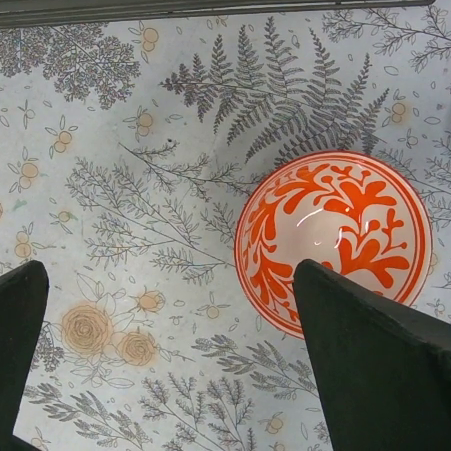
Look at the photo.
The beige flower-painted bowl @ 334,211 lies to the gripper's right.
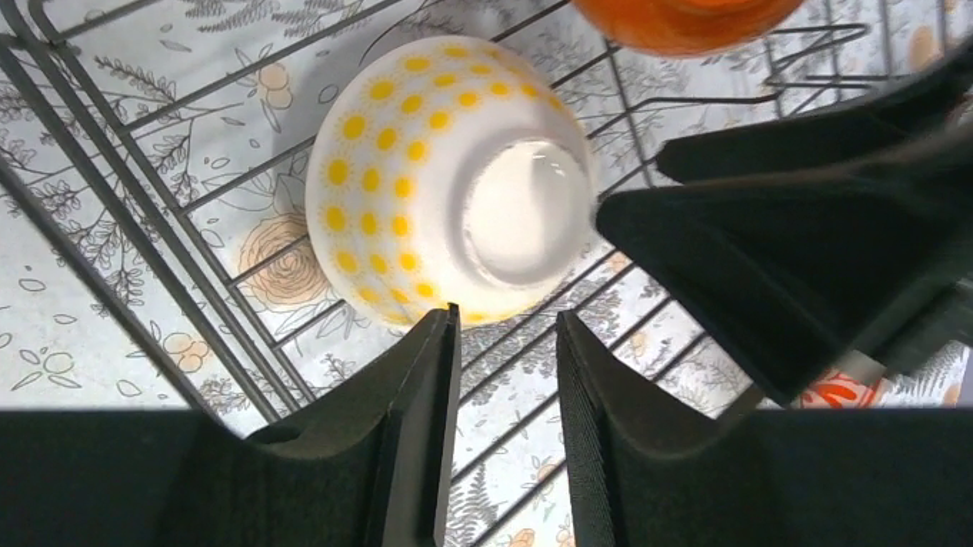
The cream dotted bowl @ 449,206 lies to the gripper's left.
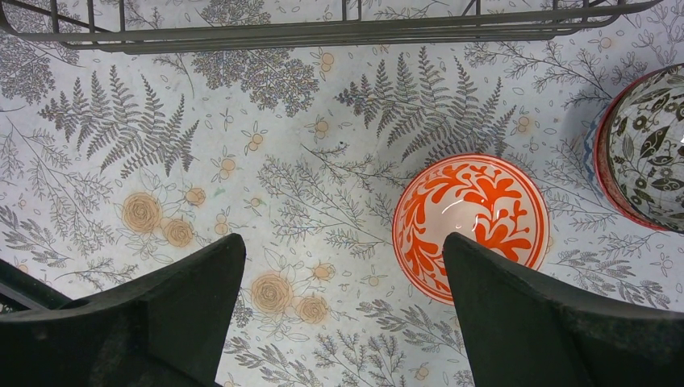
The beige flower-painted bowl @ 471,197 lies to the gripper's right.
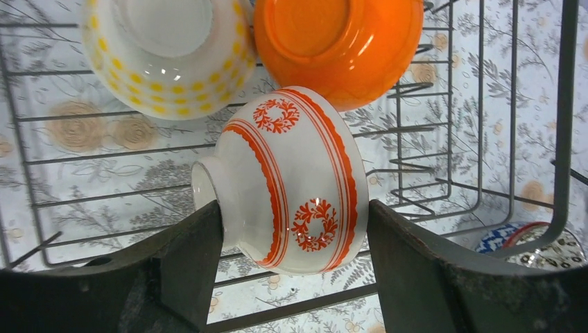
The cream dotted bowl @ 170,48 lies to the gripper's left.
